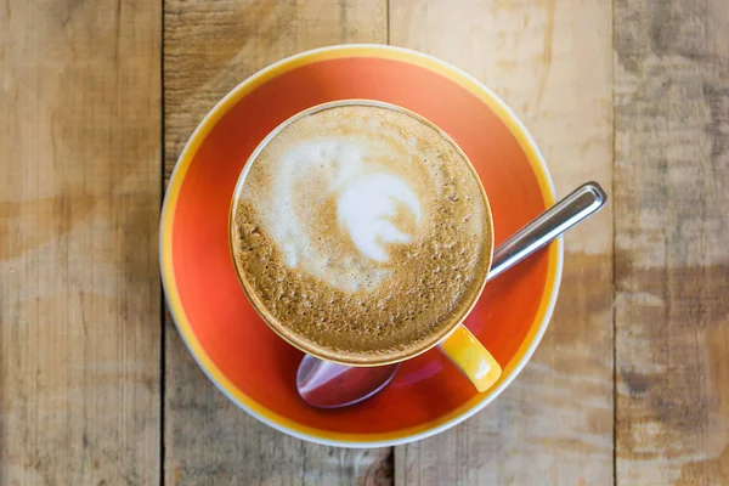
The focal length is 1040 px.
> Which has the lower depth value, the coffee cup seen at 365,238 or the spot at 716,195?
coffee cup seen at 365,238
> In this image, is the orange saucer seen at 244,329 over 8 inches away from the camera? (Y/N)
Y
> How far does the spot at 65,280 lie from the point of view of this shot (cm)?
42
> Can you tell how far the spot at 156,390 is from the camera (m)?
0.42
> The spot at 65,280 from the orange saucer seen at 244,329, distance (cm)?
8
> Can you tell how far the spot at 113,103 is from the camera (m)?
0.42
